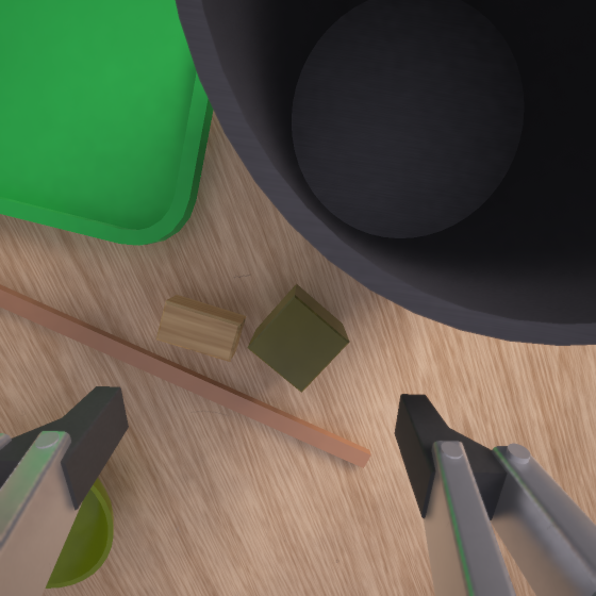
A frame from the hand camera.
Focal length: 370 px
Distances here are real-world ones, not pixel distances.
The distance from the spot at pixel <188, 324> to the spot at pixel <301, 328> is 2.3 inches.
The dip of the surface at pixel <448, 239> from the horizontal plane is 80°.
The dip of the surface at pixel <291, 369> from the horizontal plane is 0°.
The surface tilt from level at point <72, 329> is 1°.
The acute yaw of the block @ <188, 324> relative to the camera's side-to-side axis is 17°.
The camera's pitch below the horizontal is 79°.
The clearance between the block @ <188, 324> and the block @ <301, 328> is 0.3 inches.
